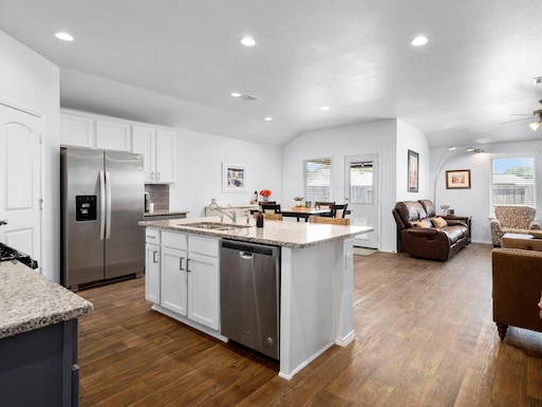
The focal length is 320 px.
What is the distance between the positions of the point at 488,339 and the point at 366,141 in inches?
183

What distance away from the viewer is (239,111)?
5838mm

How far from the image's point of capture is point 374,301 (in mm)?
3461

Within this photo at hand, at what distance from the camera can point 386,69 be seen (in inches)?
142

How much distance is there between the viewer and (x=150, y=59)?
3577mm

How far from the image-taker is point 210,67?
3740 mm

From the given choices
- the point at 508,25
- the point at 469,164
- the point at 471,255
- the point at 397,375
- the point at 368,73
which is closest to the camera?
the point at 397,375

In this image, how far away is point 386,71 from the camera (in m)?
3.66

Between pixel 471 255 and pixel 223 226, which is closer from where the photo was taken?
pixel 223 226

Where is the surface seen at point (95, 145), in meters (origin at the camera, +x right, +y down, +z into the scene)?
(-2.51, -0.85, 4.79)

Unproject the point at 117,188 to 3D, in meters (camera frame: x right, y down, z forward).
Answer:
(-2.04, -0.21, 4.46)

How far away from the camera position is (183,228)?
288 centimetres

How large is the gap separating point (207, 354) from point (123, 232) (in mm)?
2674

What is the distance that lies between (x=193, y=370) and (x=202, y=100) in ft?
13.4

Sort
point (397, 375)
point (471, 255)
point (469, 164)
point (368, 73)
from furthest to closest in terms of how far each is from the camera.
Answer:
1. point (469, 164)
2. point (471, 255)
3. point (368, 73)
4. point (397, 375)

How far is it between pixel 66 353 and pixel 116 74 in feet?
12.8

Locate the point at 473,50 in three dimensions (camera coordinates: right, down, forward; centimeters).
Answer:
(203, -153, 297)

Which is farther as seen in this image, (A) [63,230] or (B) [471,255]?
(B) [471,255]

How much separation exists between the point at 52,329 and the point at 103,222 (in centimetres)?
365

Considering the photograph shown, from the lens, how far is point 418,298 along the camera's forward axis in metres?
3.52

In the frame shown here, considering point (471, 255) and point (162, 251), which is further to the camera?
point (471, 255)

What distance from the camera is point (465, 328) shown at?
275 cm

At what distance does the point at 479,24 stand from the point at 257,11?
73.4 inches
